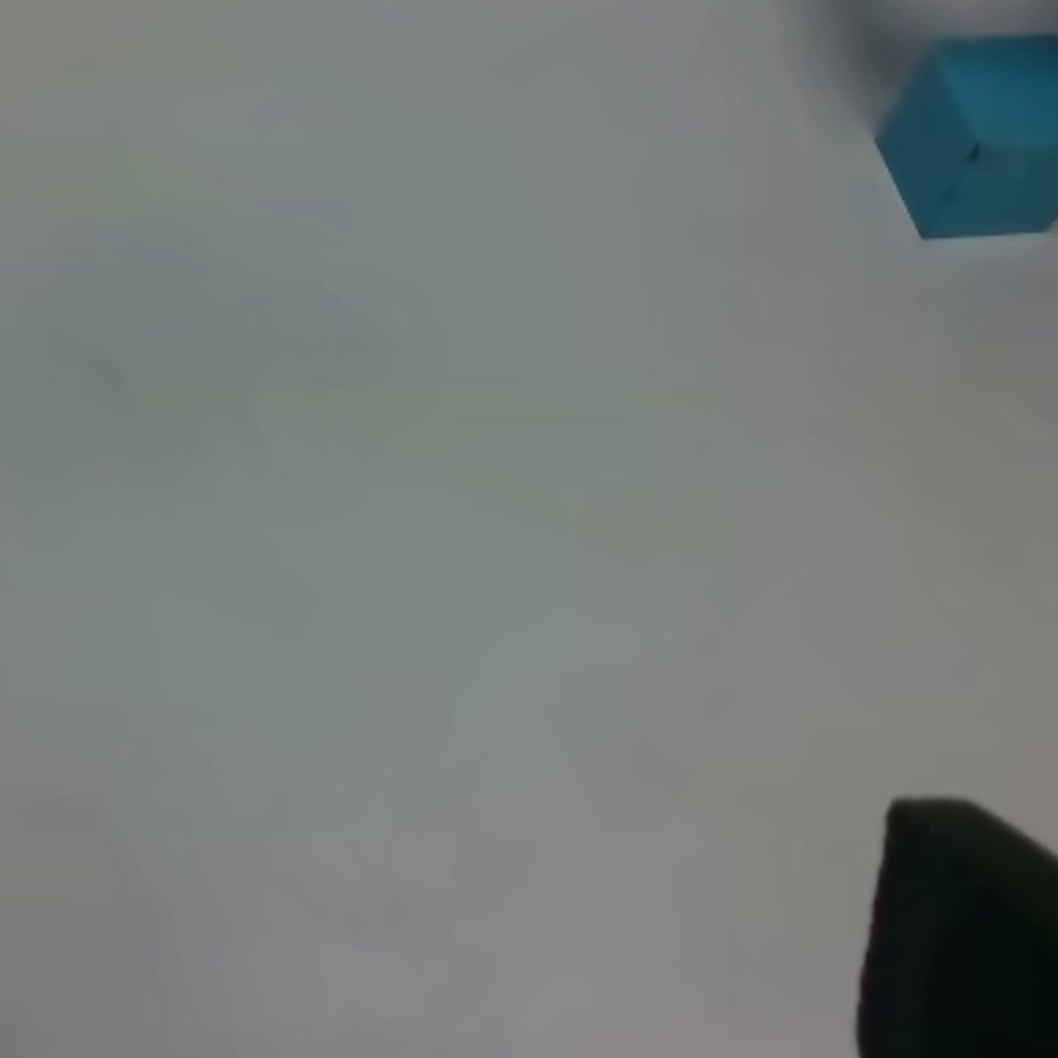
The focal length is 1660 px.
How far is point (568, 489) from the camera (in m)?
0.377
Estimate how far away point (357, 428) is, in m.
0.382
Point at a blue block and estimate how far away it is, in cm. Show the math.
Location: (999, 132)
Endpoints: (987, 38), (1002, 235)
Size in pixels = √((1002 - 987)² + (235 - 38)²) = 198 px
Physical size ≈ 5.0 cm
Depth = focal length · physical size / size in pixels = 1660 · 5.0 / 198 = 41.9 cm
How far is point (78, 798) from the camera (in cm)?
32.6
